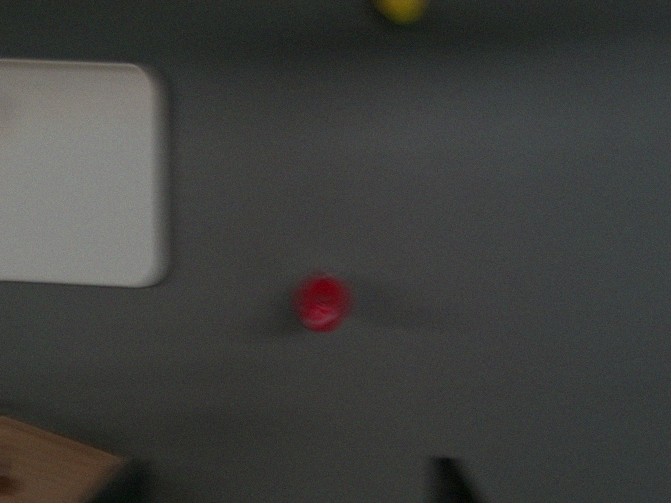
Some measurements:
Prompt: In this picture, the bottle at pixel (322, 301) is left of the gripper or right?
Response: Right.

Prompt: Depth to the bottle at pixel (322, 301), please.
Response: 0.477 m.

